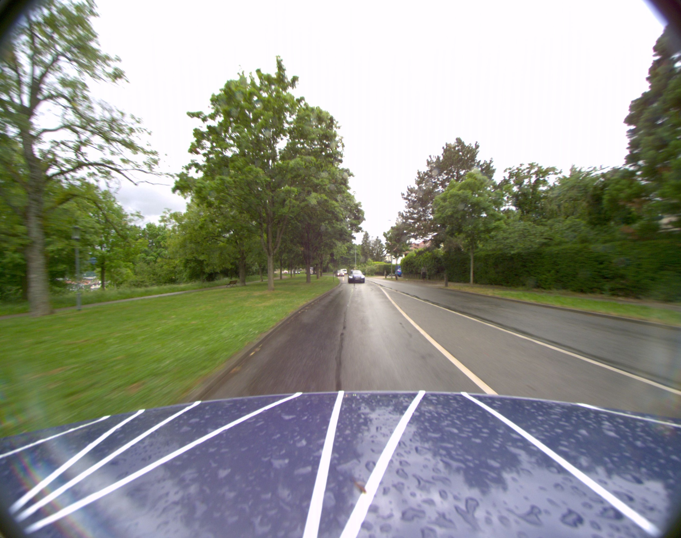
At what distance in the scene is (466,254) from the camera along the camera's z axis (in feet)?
63.3

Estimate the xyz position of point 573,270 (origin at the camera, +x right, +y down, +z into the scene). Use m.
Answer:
(10.45, -0.07, 10.79)

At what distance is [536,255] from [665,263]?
4979 mm

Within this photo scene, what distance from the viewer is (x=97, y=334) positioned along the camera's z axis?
6.09 meters

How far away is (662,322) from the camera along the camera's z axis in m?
5.83

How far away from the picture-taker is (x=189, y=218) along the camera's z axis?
18.9 m

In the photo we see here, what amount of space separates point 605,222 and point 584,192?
1774 mm

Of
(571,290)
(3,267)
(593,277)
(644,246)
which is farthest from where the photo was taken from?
(3,267)

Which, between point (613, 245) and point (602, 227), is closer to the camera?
point (613, 245)

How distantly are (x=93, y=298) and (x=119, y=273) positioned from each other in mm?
16367

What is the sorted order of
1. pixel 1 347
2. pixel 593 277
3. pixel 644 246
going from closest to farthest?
pixel 1 347, pixel 644 246, pixel 593 277

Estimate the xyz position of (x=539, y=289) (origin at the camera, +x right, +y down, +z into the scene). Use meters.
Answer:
(10.83, 1.00, 13.10)

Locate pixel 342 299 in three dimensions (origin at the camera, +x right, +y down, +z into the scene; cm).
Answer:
(7, 148, 1293)

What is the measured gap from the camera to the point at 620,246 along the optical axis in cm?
921

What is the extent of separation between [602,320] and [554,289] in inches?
246

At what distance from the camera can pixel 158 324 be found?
7.00 metres

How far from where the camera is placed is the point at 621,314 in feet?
22.7

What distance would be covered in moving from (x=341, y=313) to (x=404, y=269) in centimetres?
2929

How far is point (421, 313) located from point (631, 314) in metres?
5.78

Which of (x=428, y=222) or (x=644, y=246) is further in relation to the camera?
(x=428, y=222)

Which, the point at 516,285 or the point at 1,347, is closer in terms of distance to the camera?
the point at 1,347

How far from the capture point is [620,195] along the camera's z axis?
8.81 m

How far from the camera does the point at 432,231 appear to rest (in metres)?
23.4
